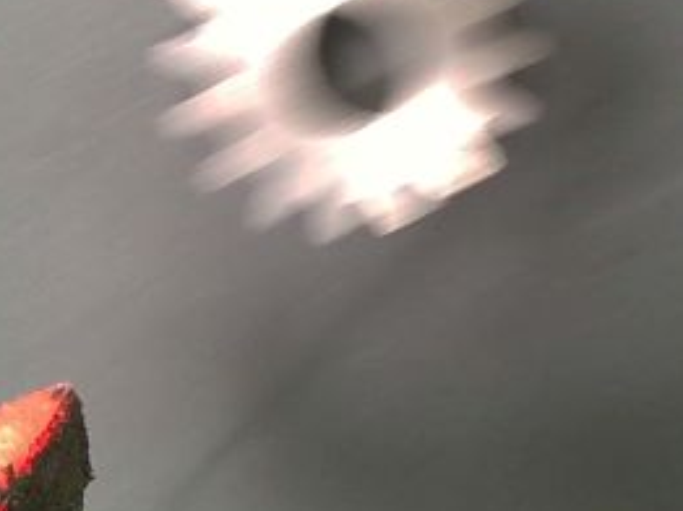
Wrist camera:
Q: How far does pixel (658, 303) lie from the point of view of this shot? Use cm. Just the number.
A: 15.0
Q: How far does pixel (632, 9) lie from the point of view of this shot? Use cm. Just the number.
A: 13.8
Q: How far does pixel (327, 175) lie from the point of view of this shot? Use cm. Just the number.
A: 12.2
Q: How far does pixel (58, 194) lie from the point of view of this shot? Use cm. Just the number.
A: 14.6
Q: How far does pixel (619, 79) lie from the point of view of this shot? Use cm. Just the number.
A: 14.1
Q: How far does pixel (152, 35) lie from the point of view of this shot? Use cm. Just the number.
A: 13.9
